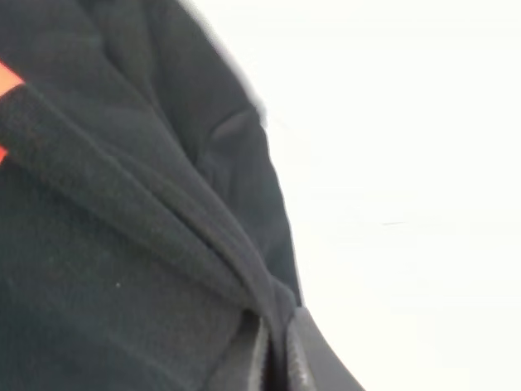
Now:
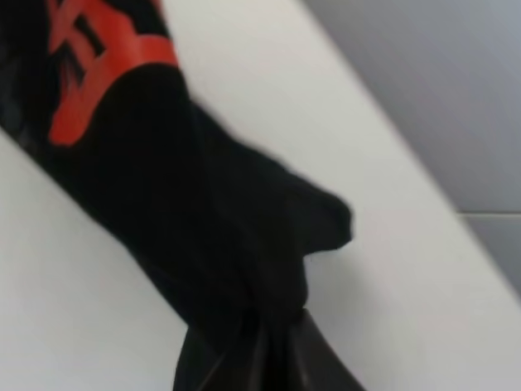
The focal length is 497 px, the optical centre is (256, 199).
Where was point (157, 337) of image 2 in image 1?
out of view
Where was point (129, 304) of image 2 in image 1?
out of view
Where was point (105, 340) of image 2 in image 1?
out of view
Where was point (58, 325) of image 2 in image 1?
out of view
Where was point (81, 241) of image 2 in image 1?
out of view
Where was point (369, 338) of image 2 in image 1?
out of view
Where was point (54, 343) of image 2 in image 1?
out of view
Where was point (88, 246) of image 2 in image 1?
out of view
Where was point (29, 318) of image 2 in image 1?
out of view
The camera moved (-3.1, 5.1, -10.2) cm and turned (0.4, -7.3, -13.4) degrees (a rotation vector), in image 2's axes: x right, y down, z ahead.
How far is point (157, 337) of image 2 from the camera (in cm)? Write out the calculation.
Match in image 1: out of view, so can't triangulate
Depth ≈ 35.9 cm
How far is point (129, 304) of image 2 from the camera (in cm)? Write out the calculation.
Match in image 1: out of view, so can't triangulate
Depth ≈ 35.2 cm
